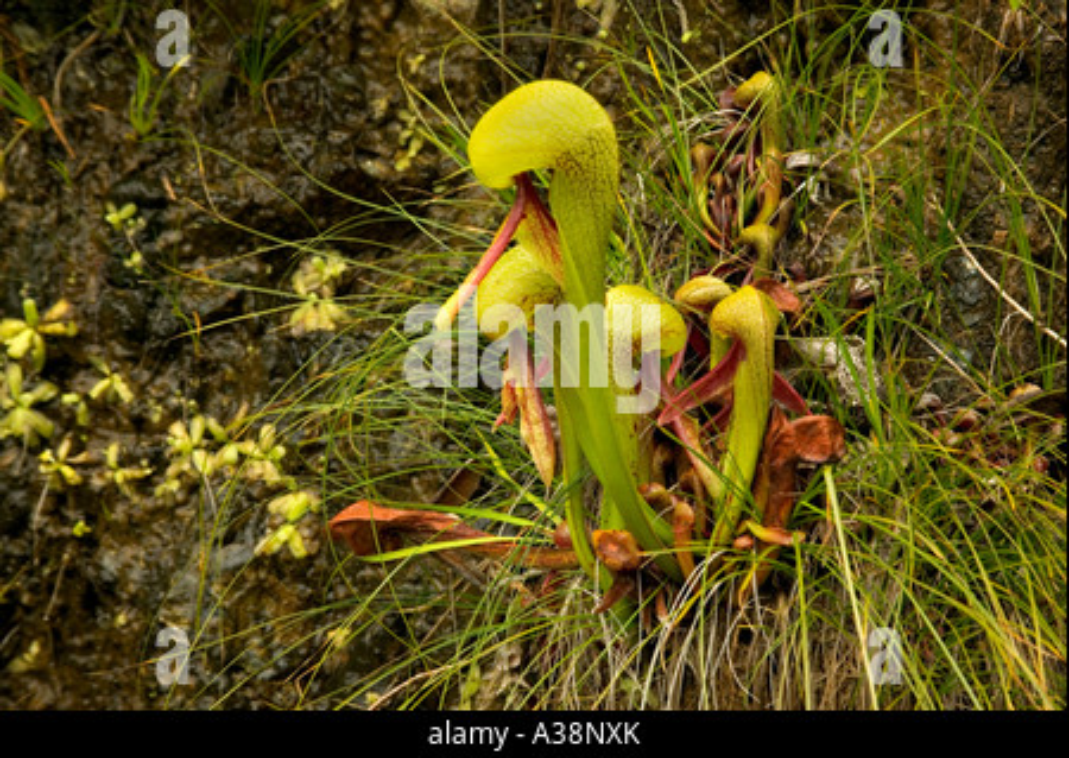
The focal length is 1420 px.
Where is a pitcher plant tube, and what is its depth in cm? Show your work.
Pixel: (616, 350)
Opposite edges: (549, 84), (668, 578)
Size in pixels = √((668 - 549)² + (578 - 84)²) = 508 px
Actual size ≈ 34.0 cm
Depth = focal length · actual size / size in pixels = 1420 · 34.0 / 508 = 95.0 cm
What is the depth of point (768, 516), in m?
0.97
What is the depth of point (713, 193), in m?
1.17
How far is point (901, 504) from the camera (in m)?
0.98
